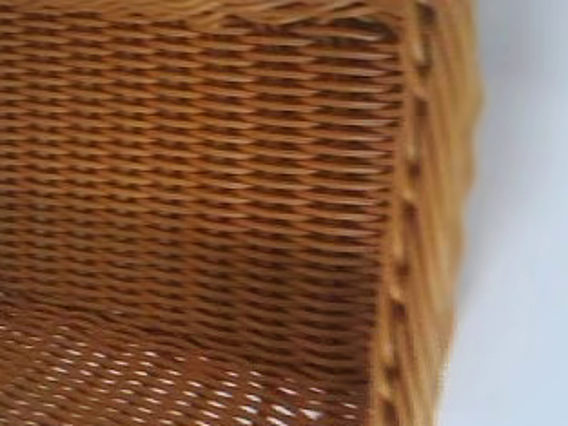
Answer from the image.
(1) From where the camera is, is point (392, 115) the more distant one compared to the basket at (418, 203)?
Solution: yes
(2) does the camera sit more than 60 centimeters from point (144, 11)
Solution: no
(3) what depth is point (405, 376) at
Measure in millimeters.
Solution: approx. 207 millimeters
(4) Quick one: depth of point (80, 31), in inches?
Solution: approx. 13.4 inches
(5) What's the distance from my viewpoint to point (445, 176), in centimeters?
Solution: approx. 19.7 centimeters
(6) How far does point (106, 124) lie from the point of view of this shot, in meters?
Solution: approx. 0.340 meters
